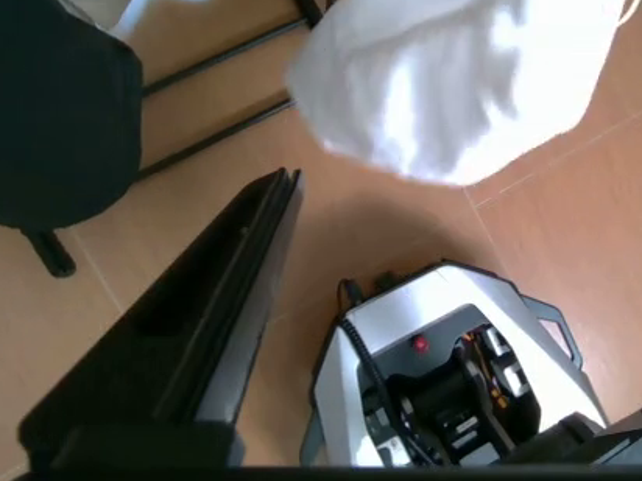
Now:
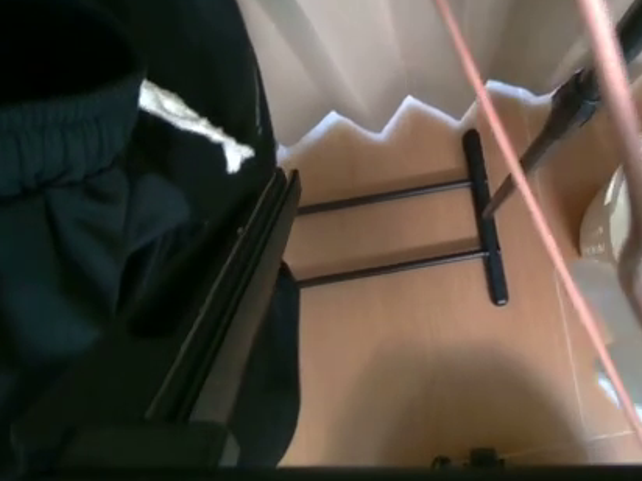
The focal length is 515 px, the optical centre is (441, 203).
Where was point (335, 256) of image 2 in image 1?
[199, 121]
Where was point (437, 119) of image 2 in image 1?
out of view
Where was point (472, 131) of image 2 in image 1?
out of view
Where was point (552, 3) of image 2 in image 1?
out of view
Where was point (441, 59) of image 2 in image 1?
out of view
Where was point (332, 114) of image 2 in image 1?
out of view
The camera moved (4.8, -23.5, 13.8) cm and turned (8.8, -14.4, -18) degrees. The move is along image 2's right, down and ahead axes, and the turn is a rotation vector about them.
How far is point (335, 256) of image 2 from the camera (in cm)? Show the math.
Match in image 1: (199, 121)
Lens distortion: small
Corrected for the turn = (199, 121) rotated by (-8.8, 14.4, 18) degrees = (366, 158)
Parallax in y = 158 - 256 = -98 px
Pixels from centre = 158 - 203 = -45 px
Depth = (focal length * move down - pixels from centre * move ahead) / parallax = (515 * (-23.5) - (-45) * 13.8) / (-98) = (-12102.5 - (-621)) / (-98) = -11481.5 / (-98) = 117.2 cm
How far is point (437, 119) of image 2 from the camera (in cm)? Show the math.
Match in image 1: out of view, so can't triangulate
Depth ~ 122.8 cm
